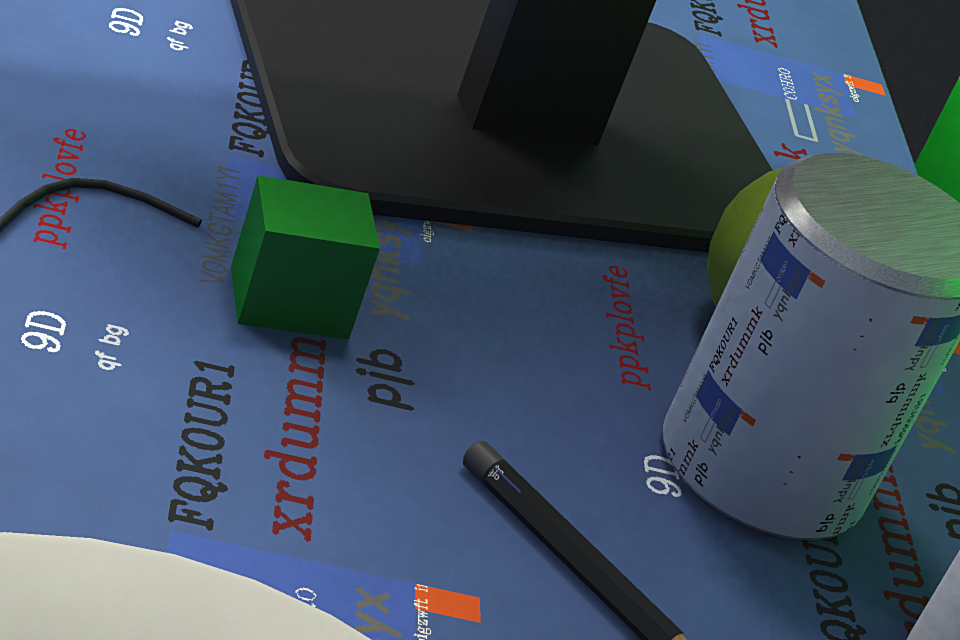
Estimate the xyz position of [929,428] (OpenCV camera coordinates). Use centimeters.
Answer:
(16.6, 4.0, 75.9)

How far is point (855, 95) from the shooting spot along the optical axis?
96.7cm

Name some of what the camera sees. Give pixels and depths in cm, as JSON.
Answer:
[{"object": "block", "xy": [304, 258], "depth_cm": 66.9}]

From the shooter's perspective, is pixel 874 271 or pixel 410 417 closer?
pixel 874 271

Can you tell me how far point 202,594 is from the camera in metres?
0.551

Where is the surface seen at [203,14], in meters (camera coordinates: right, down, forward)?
(-0.113, -0.124, 0.839)

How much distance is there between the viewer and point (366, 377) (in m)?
0.680

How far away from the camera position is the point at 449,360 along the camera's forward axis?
0.701m

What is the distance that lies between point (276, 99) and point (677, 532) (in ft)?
0.785

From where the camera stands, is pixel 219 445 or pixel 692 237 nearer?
pixel 219 445

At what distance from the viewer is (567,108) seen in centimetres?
81.6

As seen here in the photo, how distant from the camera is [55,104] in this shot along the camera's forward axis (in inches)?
29.63

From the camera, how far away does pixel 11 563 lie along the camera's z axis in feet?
1.768

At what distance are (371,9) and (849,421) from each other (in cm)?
31.8

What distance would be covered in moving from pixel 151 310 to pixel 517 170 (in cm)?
18.2

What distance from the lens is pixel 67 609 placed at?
0.537 m

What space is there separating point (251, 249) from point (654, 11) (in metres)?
0.357

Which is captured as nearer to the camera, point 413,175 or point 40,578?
point 40,578
